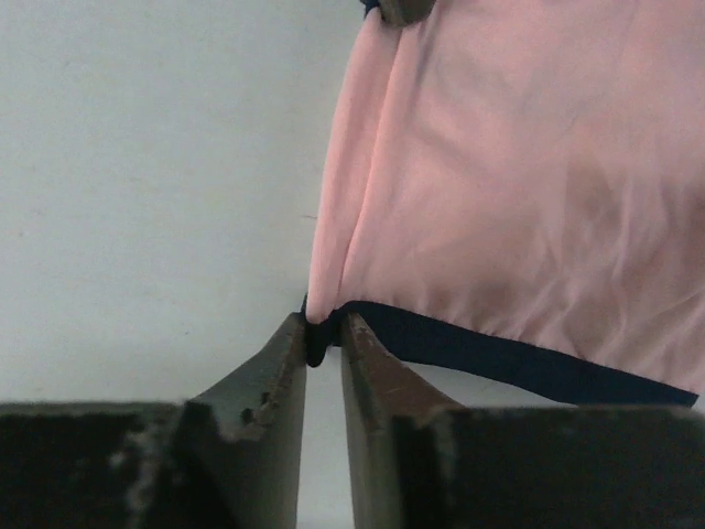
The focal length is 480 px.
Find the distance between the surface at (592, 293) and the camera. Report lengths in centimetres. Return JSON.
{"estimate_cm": 15.0}
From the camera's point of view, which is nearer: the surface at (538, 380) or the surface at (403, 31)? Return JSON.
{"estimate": "surface at (403, 31)"}
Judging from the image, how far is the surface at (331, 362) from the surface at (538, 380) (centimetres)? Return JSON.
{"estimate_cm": 6.8}
